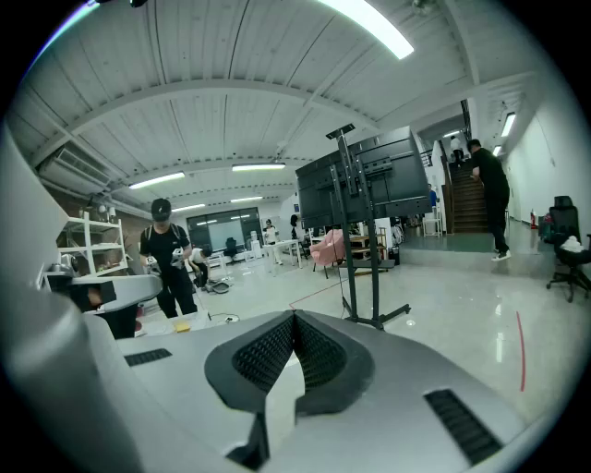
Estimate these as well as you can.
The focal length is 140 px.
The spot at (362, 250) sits 2.42m from the camera.
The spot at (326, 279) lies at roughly 2.57m from the camera.
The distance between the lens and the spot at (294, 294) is 2.19m.
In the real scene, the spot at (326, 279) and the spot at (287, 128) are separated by 2.89m, point to point.
